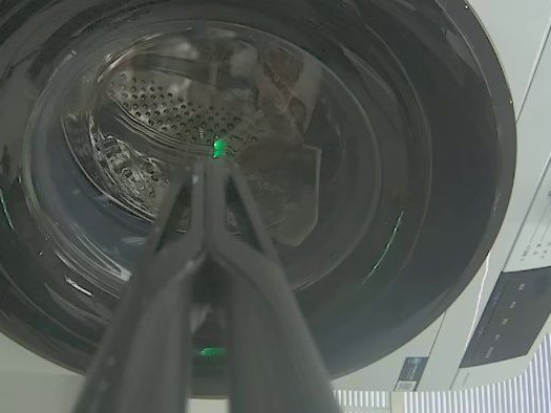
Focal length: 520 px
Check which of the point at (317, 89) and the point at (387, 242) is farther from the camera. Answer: The point at (387, 242)
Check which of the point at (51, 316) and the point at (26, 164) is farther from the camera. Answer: The point at (51, 316)
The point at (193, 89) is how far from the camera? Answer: 43.5 cm
